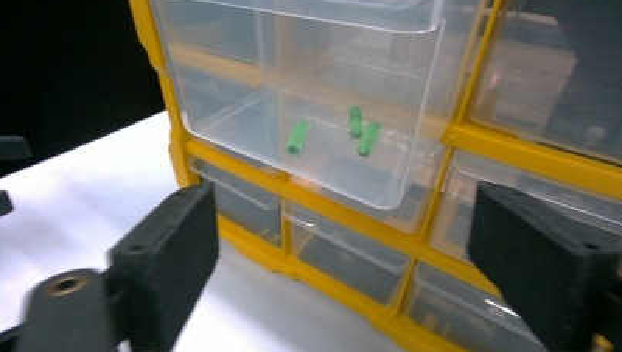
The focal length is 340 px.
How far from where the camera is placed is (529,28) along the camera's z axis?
0.15m

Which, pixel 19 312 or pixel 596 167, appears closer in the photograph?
pixel 596 167

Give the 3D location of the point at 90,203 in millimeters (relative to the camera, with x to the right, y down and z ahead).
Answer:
(-285, 35, 437)

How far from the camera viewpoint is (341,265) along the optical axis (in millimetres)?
307

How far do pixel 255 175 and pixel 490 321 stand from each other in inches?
8.58

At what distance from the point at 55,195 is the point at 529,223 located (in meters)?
0.54

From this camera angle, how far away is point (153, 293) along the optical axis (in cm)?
6.6

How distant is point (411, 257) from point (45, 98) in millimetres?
1200

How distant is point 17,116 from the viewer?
97.8 cm

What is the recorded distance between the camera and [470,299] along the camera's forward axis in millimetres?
226

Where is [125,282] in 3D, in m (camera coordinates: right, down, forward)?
(-0.036, 0.021, 0.065)

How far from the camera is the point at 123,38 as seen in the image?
1.15 meters

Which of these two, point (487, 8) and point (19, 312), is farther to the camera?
point (19, 312)

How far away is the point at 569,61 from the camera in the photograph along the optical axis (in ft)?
0.48

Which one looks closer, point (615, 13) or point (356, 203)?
point (615, 13)

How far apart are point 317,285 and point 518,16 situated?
0.27 meters

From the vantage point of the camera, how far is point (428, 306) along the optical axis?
0.27 metres
